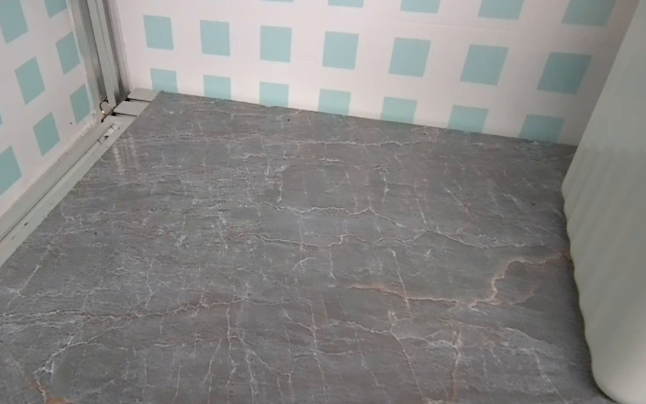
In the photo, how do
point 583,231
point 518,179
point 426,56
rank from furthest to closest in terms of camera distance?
point 426,56
point 518,179
point 583,231

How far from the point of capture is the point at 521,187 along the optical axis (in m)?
0.38

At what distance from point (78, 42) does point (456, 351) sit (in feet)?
1.41

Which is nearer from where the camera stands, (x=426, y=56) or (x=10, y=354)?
(x=10, y=354)

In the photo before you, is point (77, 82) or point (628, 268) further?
point (77, 82)

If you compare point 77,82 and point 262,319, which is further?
point 77,82

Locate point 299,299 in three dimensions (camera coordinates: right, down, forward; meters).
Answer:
(-0.015, 0.053, 0.270)

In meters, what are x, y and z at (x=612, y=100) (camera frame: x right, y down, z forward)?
(0.156, -0.051, 0.303)

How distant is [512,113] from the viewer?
457 mm

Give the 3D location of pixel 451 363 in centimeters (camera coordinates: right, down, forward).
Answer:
(6.2, 7.7, 25.0)

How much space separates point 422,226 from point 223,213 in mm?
134

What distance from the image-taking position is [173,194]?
1.094 ft

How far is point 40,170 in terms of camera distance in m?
0.41

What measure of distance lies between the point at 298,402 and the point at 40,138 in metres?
0.35

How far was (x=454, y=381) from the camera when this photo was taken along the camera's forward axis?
241 millimetres

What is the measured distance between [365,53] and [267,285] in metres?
0.25

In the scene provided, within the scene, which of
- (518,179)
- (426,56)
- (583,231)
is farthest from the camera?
(426,56)

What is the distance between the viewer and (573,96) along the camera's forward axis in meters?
0.44

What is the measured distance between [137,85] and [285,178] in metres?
0.24

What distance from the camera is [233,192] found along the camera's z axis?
1.121ft

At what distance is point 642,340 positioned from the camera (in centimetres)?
22.0

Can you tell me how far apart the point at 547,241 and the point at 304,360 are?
182 mm

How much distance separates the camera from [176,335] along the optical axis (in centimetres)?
24.0
